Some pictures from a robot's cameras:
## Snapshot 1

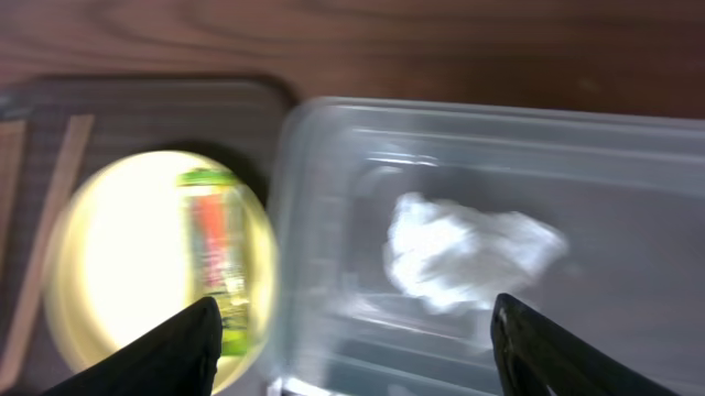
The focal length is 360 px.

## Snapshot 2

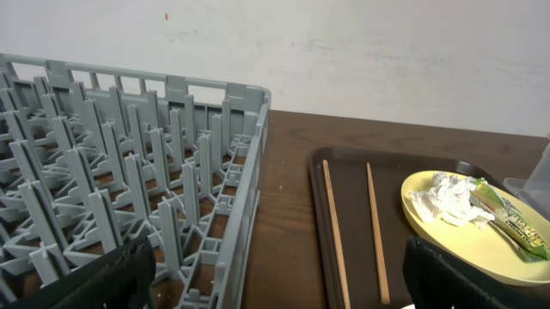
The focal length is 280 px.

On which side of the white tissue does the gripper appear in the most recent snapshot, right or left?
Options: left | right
left
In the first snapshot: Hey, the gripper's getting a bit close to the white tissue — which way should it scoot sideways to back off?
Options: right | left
left
